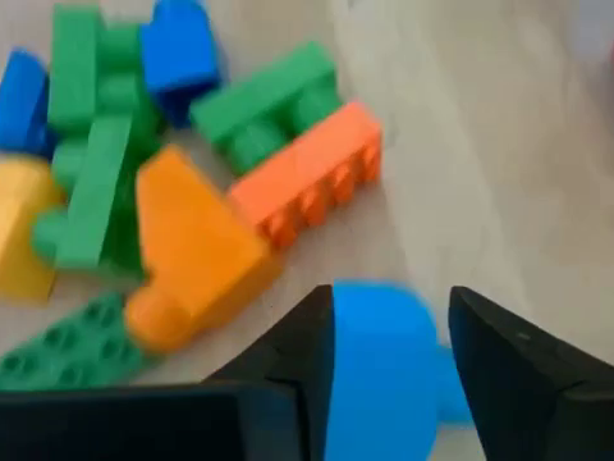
<question>Does shifting the gripper rightward move it away from the blue brick located at (17, 132)? Write 1 for yes and 0 for no.</question>
<answer>1</answer>
<question>To get to the blue brick located at (17, 132), must the green studded plastic brick located at (256, 114) move right or left in the picture?</question>
<answer>Left</answer>
<question>The orange brick located at (284, 196) is where the blue brick located at (17, 132) has to end up. Which way does it move, left or right?</question>
<answer>Right</answer>
<question>Considering only the image's vertical axis, to reach the orange brick located at (284, 196), which way does the green studded plastic brick located at (256, 114) need to move?</question>
<answer>Down</answer>
